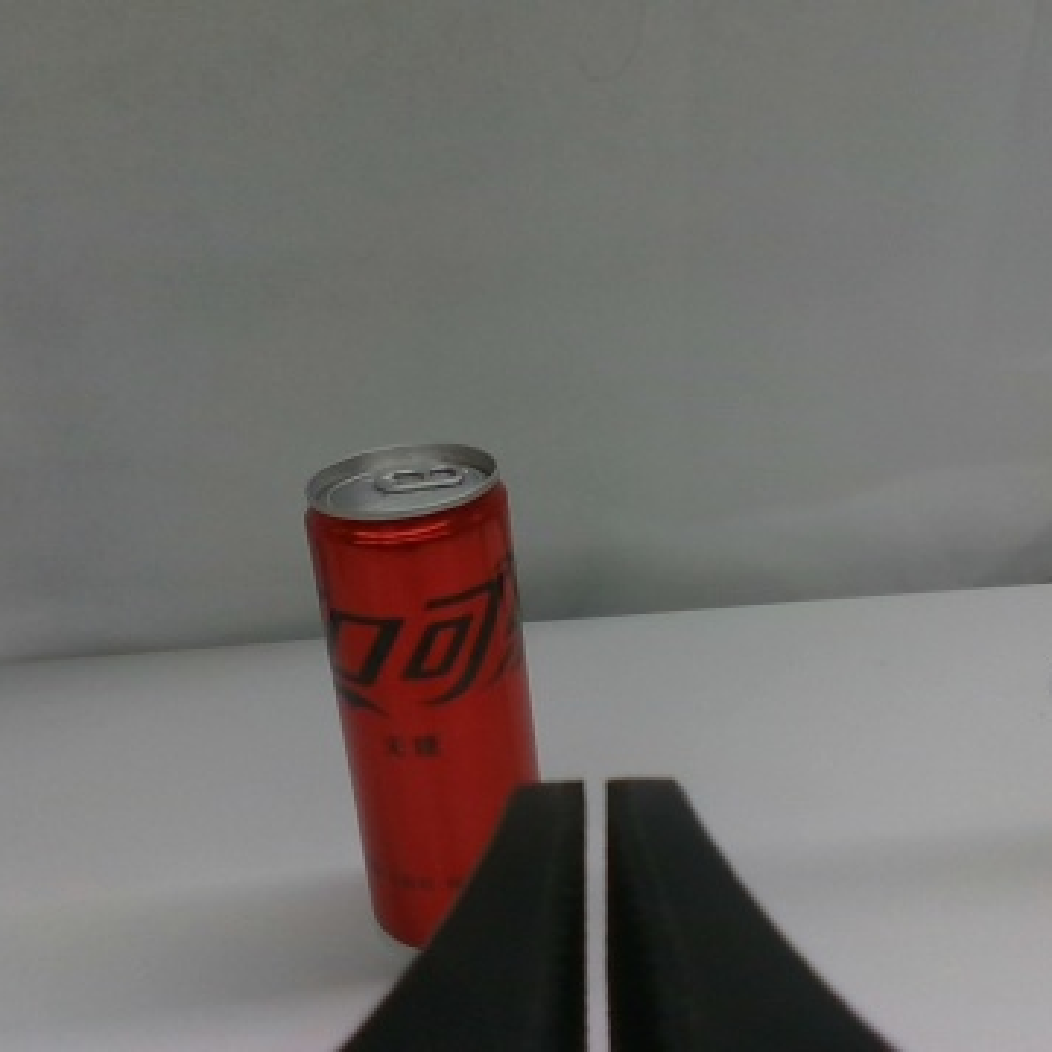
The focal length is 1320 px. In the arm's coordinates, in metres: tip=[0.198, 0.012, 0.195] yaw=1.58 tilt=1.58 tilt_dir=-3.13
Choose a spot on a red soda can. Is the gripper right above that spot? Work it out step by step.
Red soda can: at (407, 515)
Going straight down, the gripper lands: below the picture
Offset right in the picture ~ -0.045 m
Offset up in the picture ~ 0.219 m
Picture right, in the arm's axes = (cos(yaw), sin(yaw)) = (cos(1.58), sin(1.58)) = (-0.009, 1.000)
Picture up, in the arm's axes = (-sin(yaw), cos(yaw)) = (-1.000, -0.009)
Move = offset right * picture right + offset up * picture up = -0.045 * (-0.009, 1.000) + 0.219 * (-1.000, -0.009) = (-0.219, -0.047) m
Target = tip + move = (0.198, 0.012) + (-0.219, -0.047) = (-0.021, -0.035) m
Length of the move = sqrt((-0.219)**2 + (-0.047)**2) = 0.224 m
Lined up (within 0.02 m)? 0.224 >= 0.02, so no
